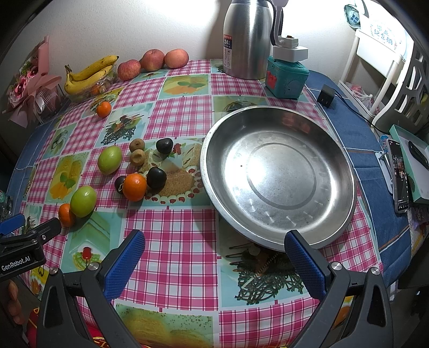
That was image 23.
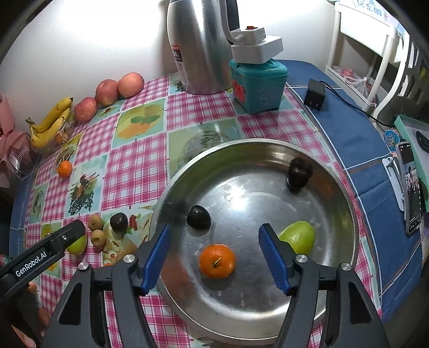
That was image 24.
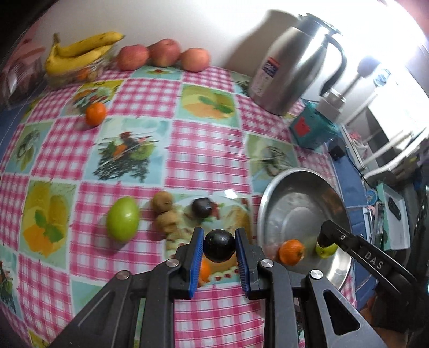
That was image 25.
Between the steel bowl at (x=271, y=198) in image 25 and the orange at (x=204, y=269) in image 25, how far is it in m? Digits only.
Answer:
0.13
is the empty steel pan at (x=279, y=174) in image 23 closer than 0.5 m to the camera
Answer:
yes
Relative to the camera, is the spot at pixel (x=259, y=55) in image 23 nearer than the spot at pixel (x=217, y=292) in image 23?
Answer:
no
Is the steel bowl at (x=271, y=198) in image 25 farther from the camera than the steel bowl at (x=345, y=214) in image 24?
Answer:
yes
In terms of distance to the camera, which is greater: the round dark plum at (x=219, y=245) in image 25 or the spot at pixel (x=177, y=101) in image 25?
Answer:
spot at pixel (x=177, y=101) in image 25
